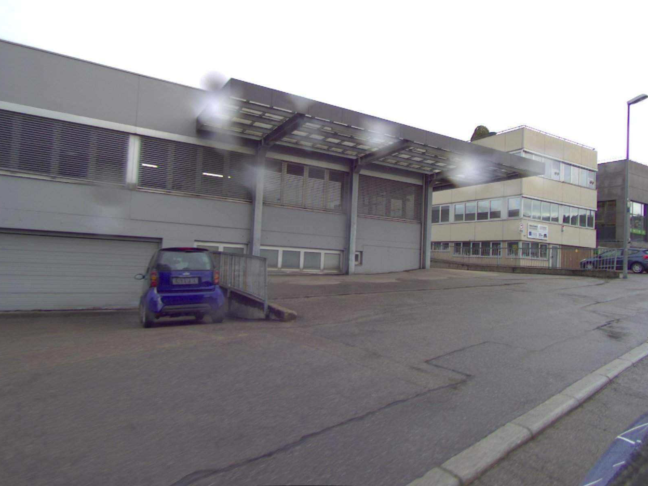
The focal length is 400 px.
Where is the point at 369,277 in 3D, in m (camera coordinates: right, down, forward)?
(1.85, 1.36, 16.47)

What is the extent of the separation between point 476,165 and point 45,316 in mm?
17276

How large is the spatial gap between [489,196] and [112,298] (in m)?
27.9

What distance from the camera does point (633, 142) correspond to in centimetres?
1944

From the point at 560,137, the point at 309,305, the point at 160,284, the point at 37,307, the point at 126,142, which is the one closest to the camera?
the point at 160,284

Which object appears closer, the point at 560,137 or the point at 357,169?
the point at 357,169

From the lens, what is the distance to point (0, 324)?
983 cm

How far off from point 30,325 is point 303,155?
1111cm

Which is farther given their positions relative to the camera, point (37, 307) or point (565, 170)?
point (565, 170)

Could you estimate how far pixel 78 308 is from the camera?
1285 cm

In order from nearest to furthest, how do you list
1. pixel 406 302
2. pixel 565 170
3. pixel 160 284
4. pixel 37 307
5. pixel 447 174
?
1. pixel 160 284
2. pixel 406 302
3. pixel 37 307
4. pixel 447 174
5. pixel 565 170

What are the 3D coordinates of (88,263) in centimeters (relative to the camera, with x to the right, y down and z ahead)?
(-779, 67, 1300)

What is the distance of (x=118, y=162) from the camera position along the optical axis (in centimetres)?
1324

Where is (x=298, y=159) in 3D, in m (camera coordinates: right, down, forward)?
(-1.07, -3.34, 16.74)

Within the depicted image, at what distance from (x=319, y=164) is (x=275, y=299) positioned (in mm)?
8952

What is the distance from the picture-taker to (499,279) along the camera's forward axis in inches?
613

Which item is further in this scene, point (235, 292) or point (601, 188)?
point (601, 188)

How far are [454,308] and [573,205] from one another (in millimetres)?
29907

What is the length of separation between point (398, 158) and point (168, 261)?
12426mm

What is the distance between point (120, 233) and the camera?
1325 cm

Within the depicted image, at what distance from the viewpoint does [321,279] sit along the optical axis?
590 inches

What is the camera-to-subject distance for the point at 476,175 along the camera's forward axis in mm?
20633

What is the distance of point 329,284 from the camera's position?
13.2 m
